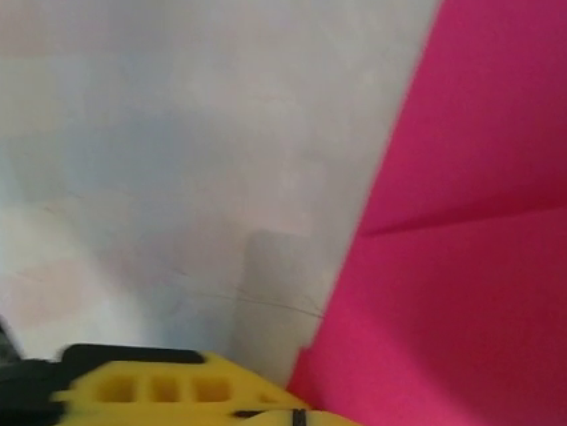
Could you figure out which of point column 385, row 333 and point column 163, row 377 is farther away?
Answer: Point column 163, row 377.
Need depth of point column 477, row 199 from the camera.
Answer: About 0.091 m.
Along the viewing direction, how far away is point column 429, row 404?
Answer: About 0.107 m.
Tell me the distance from the viewpoint to point column 304, row 333.
Answer: About 0.136 m.
